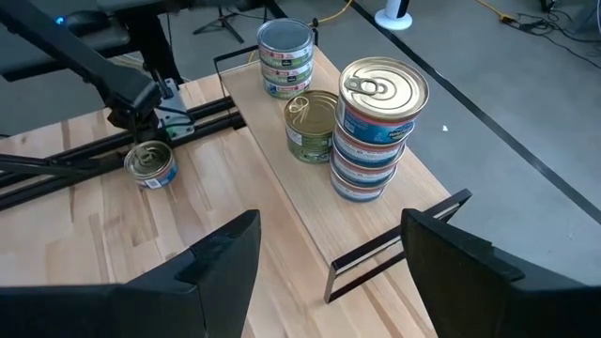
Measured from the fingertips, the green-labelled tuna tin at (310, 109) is 12.8 inches away.
